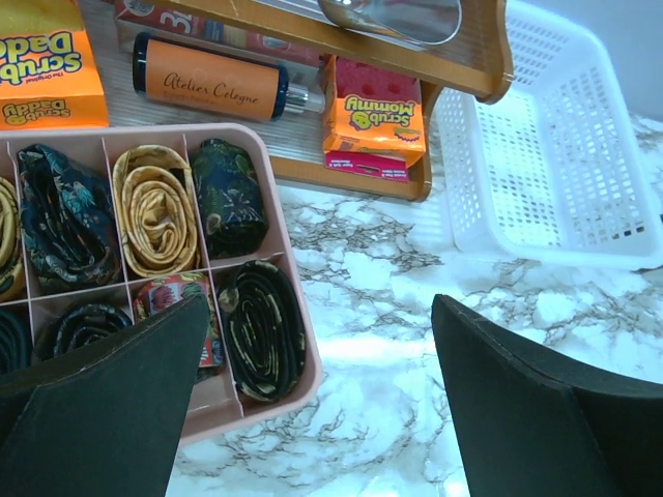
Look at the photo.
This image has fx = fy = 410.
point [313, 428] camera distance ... 37 centimeters
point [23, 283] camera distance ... 29 centimeters
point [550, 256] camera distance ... 41 centimeters
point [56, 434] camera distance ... 7 centimeters
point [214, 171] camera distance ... 33 centimeters
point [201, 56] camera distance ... 36 centimeters
